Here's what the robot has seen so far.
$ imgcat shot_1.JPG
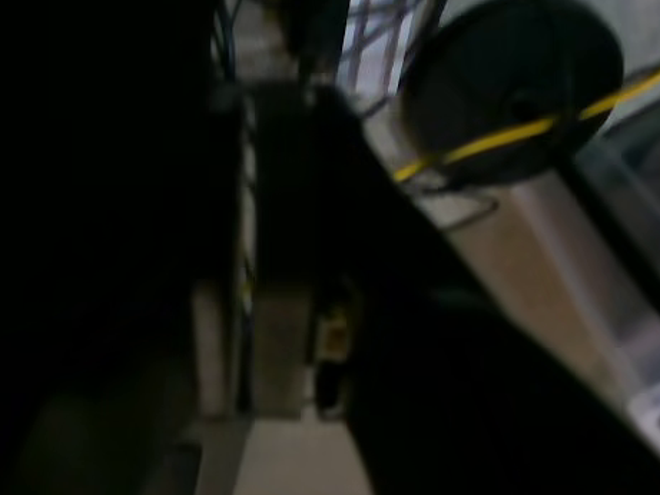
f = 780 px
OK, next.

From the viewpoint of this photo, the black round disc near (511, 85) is 0.717 meters away.
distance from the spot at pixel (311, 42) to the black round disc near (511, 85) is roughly 0.203 meters
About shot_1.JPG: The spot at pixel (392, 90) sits 0.691 meters from the camera.
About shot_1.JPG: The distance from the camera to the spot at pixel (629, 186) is 0.838 meters.
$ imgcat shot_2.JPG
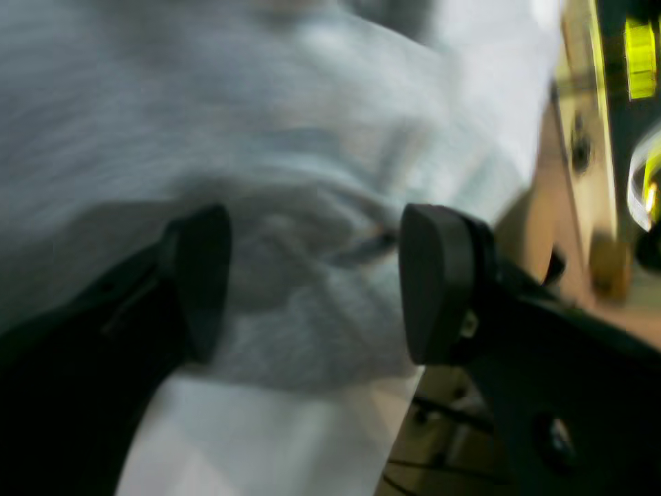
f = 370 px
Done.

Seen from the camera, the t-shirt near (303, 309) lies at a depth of 0.152 meters.
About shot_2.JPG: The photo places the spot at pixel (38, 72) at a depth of 0.092 meters.
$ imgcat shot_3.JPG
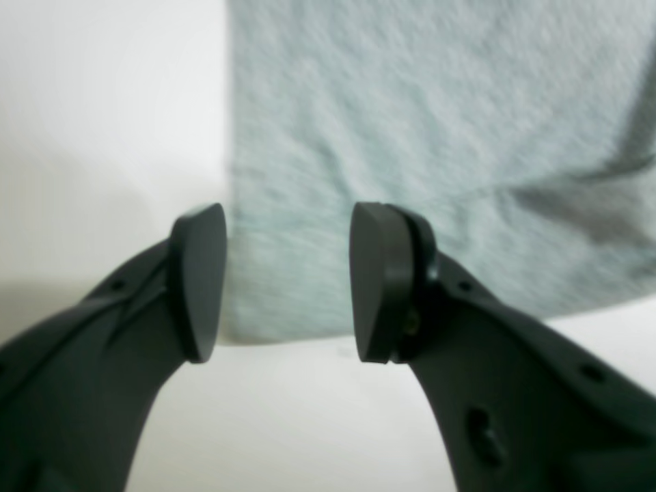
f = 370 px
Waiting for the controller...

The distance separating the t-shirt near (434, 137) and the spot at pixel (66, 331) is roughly 0.221 meters.
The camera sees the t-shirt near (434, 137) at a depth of 0.234 meters.
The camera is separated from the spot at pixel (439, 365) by 0.087 meters.
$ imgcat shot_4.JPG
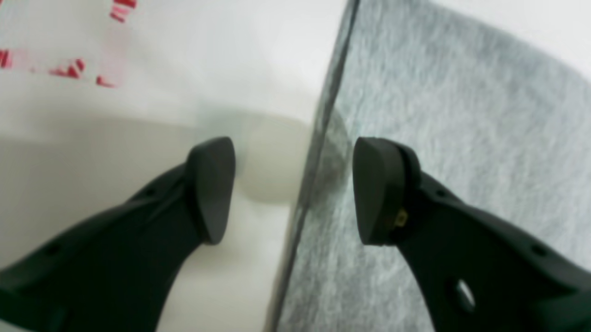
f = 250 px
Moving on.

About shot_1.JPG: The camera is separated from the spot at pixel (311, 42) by 0.627 meters.
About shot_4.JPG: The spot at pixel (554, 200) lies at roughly 0.148 meters from the camera.
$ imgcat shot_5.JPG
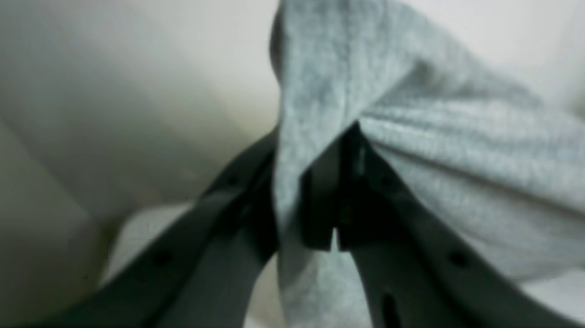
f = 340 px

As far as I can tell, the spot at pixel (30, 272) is 0.654 meters from the camera.
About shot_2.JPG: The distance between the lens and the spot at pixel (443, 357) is 0.087 meters.
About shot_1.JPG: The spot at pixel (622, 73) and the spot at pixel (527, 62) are 0.098 meters apart.
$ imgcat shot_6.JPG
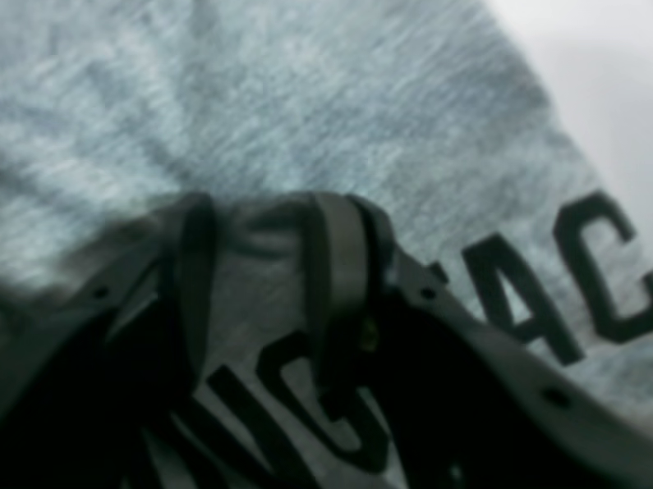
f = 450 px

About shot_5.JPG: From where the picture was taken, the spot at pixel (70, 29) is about 0.465 meters away.
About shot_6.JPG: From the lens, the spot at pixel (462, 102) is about 0.129 meters away.
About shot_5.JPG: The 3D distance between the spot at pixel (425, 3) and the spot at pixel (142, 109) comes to 0.450 meters.
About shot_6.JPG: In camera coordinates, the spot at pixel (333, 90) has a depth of 0.132 meters.
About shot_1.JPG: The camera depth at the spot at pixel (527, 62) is 0.710 meters.
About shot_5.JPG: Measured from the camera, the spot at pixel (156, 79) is 0.515 meters away.
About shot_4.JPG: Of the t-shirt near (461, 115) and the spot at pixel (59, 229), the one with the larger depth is the t-shirt near (461, 115).
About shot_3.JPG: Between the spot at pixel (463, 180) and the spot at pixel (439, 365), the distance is 0.166 meters.
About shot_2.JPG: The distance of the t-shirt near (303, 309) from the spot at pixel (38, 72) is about 0.111 meters.
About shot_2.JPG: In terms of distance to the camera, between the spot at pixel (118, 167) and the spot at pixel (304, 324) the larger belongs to the spot at pixel (304, 324).
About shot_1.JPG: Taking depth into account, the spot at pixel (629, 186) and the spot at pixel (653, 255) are 0.085 meters apart.
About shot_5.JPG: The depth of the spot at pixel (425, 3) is 0.423 meters.
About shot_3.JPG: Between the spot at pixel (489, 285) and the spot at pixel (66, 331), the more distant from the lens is the spot at pixel (489, 285).
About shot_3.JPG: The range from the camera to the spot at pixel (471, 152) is 0.232 meters.
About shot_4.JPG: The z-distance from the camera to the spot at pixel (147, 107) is 0.118 meters.
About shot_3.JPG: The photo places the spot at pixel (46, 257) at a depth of 0.221 meters.
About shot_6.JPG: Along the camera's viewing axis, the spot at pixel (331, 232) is 0.092 meters out.
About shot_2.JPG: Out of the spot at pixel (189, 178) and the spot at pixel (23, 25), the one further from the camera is the spot at pixel (189, 178).
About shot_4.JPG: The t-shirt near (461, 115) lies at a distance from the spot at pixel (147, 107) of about 0.165 meters.
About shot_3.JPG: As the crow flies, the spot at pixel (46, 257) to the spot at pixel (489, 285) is 0.271 meters.
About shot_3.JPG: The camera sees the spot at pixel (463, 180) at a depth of 0.229 meters.
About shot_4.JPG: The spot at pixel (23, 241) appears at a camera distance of 0.109 meters.
